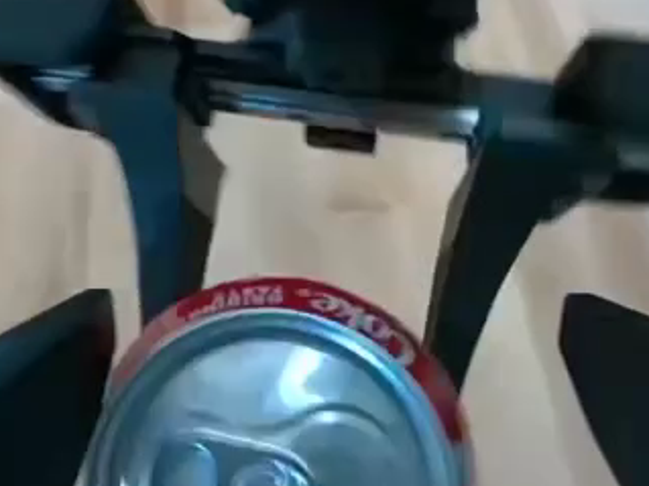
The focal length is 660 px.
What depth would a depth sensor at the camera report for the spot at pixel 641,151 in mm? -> Somewhere near 147 millimetres.
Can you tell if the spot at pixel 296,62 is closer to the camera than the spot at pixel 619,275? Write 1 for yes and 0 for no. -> 1
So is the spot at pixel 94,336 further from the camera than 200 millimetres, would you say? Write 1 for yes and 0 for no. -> 0
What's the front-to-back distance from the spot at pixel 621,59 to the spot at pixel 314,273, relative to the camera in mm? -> The spot at pixel 314,273 sits 198 millimetres further back.
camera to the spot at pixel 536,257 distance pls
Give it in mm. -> The camera is 347 millimetres from the spot at pixel 536,257.
